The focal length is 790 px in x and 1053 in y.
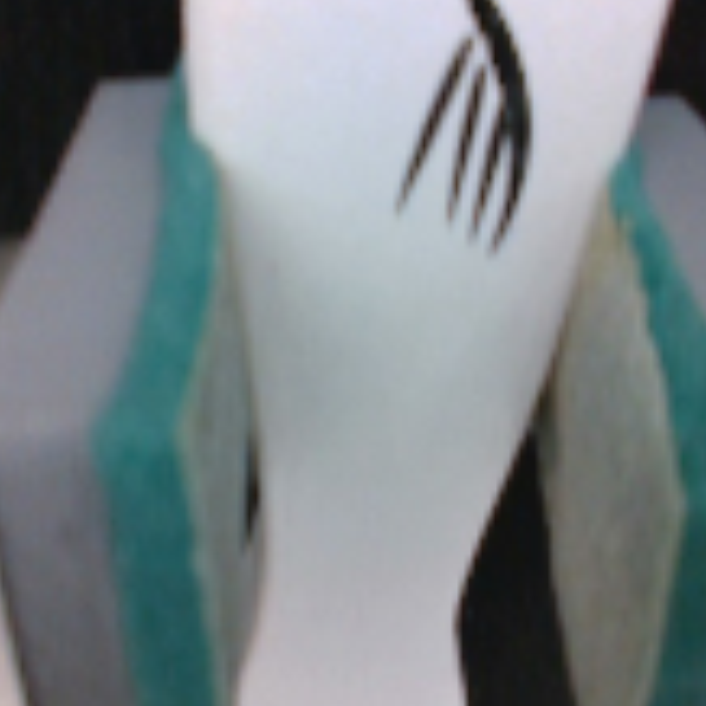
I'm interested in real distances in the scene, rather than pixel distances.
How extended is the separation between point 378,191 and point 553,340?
2.1 centimetres

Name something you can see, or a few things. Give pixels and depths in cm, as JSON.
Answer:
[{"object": "fish", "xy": [372, 320], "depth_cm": 7.0}]

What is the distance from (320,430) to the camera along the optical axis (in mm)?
76

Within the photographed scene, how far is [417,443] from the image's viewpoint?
0.077 m

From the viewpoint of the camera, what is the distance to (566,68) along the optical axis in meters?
0.062

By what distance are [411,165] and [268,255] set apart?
0.013 meters

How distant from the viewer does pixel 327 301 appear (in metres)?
0.069

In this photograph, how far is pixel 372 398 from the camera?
0.244ft

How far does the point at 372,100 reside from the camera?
6.1 centimetres

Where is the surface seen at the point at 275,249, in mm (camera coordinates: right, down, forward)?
(-7, -7, 67)

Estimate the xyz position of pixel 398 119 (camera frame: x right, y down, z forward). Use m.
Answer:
(0.004, -0.014, 0.062)

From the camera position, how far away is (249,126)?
0.205 ft

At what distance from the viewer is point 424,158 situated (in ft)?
0.209
